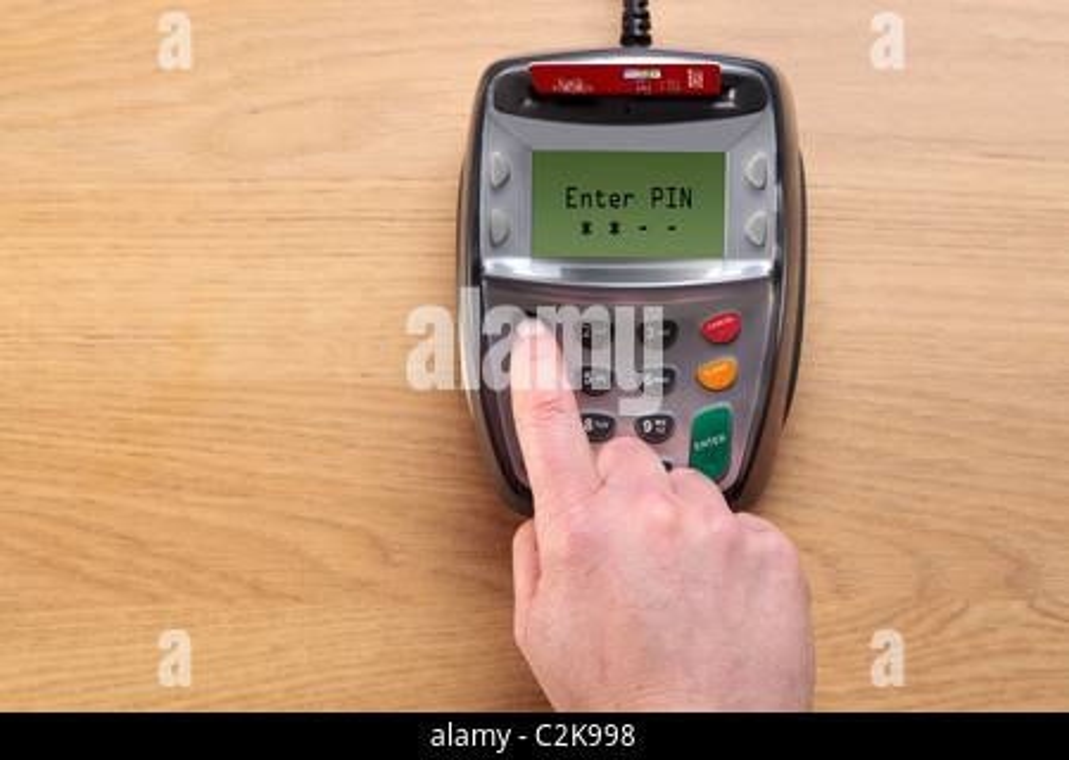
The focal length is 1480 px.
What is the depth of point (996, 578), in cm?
44.9
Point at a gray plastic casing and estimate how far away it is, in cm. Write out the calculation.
Location: (637, 279)
Edges: (580, 55), (732, 507)
Size in pixels = sqrt((732 - 580)^2 + (507 - 55)^2) = 477 px
Real size: about 13.5 cm
Distance = focal length * real size / size in pixels = 1480 * 13.5 / 477 = 41.9 cm
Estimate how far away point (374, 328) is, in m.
0.45
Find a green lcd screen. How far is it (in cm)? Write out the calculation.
Location: (628, 205)
Edges: (533, 205), (723, 205)
Size in pixels = 723 - 533 = 190 px
Real size: about 5.4 cm
Distance = focal length * real size / size in pixels = 1480 * 5.4 / 190 = 42.1 cm
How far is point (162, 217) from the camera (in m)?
0.46
